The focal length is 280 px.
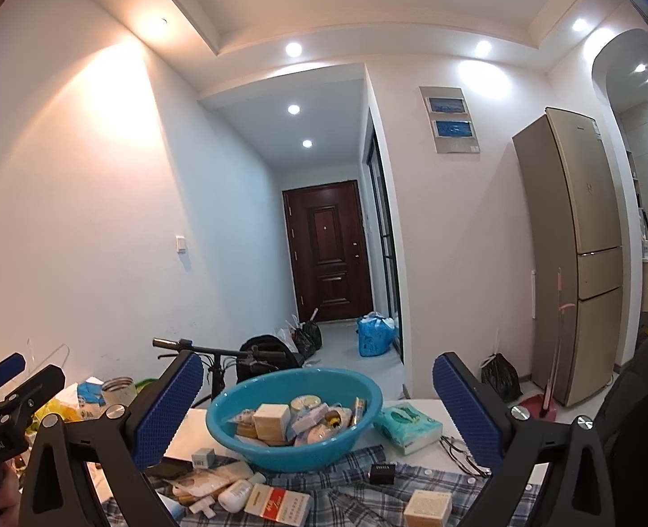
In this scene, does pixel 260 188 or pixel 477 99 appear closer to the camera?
pixel 477 99

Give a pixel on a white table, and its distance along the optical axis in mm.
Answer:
(425,456), 373 mm

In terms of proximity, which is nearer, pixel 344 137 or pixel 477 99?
pixel 477 99

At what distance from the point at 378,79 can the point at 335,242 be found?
2865mm

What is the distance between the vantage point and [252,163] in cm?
288.9

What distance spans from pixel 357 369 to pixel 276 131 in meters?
2.527

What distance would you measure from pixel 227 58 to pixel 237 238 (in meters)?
1.464

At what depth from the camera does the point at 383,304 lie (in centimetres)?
353.4

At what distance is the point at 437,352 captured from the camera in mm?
1552

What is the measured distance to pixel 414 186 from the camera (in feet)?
5.005

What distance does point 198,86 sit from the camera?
1558 millimetres

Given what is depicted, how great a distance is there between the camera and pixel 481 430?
0.064 metres

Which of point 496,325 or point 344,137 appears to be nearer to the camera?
point 496,325

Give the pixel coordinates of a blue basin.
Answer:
[237,440]

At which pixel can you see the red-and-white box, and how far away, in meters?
(278,506), 0.267 meters

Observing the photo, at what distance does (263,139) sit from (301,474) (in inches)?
120.68

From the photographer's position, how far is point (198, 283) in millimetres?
1570

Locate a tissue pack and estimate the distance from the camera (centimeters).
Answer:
(409, 427), 41.4 centimeters

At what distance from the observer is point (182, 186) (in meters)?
1.475

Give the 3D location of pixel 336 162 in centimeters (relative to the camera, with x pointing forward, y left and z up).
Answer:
(394.5, -18.7, 151.7)

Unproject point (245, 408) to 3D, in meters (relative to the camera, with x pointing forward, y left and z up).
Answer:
(0.544, 0.177, -0.327)

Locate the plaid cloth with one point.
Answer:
(353, 521)
